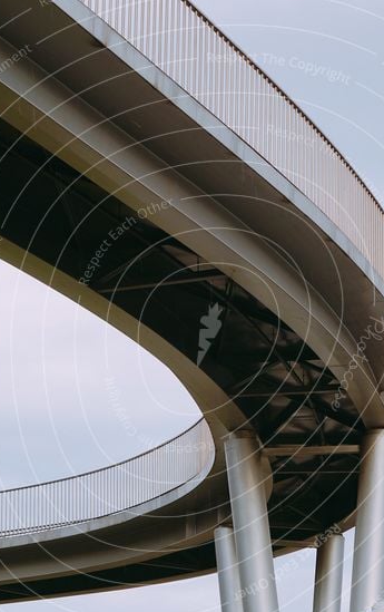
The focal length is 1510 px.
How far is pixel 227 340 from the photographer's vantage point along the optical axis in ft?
107

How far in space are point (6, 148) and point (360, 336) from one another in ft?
35.2

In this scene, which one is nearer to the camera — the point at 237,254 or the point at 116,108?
the point at 116,108

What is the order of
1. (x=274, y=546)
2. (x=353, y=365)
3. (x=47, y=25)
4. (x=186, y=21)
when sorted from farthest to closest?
(x=274, y=546), (x=353, y=365), (x=186, y=21), (x=47, y=25)

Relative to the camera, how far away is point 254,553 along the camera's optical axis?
3526 centimetres

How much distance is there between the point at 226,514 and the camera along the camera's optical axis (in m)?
43.5

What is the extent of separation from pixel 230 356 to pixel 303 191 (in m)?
7.05

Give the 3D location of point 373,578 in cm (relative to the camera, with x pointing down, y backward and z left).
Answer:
(601, -3325, -402)

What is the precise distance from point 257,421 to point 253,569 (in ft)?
11.9

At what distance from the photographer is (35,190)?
25.8 metres

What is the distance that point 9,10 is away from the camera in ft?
65.6

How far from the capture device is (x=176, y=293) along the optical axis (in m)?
30.6

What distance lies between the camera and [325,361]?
3167 centimetres

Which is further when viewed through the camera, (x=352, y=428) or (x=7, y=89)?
(x=352, y=428)

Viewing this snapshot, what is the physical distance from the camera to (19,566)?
53097mm

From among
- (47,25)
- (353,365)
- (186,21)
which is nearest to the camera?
(47,25)

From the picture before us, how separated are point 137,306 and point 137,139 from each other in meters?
6.35

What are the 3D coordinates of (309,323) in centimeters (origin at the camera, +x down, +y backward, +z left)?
(36, -3025, -236)

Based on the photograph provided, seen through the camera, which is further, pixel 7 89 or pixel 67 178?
pixel 67 178

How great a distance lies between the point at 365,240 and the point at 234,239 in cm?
422

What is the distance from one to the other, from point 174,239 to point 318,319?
4.58 m

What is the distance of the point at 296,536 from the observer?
153ft

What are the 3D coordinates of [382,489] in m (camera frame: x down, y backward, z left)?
(4.29, -35.16, -4.44)
